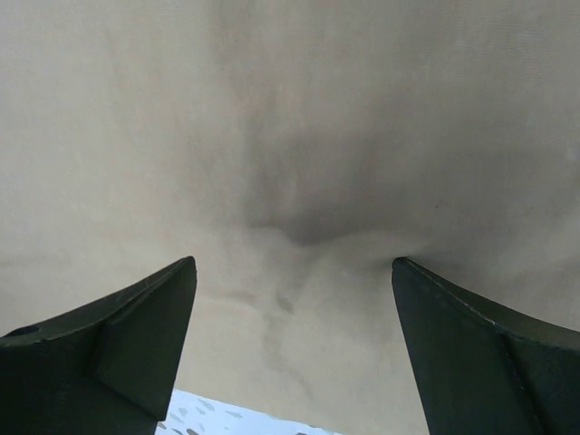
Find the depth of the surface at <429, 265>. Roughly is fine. 15 cm
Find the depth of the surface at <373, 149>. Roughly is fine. 13 cm
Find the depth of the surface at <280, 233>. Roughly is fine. 16 cm
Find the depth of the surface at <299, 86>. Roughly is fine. 12 cm
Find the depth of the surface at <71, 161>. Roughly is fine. 18 cm
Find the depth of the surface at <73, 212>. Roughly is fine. 21 cm
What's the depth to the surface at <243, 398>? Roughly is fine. 26 cm
